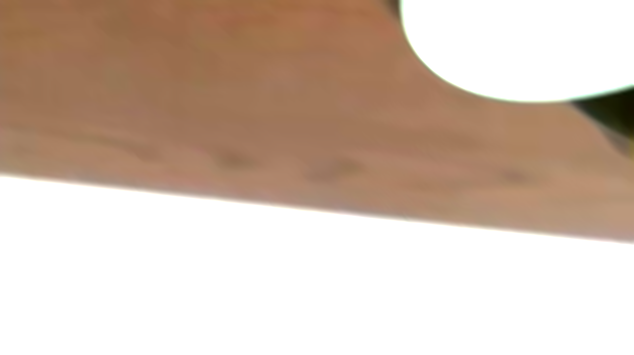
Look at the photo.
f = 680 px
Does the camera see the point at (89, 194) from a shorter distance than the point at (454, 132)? no
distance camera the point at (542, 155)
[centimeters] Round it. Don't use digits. forty-seven centimetres
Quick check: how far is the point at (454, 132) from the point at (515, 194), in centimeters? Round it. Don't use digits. eleven centimetres
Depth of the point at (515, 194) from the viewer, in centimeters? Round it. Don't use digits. fifty-three centimetres
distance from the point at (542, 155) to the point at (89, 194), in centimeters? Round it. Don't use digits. forty centimetres
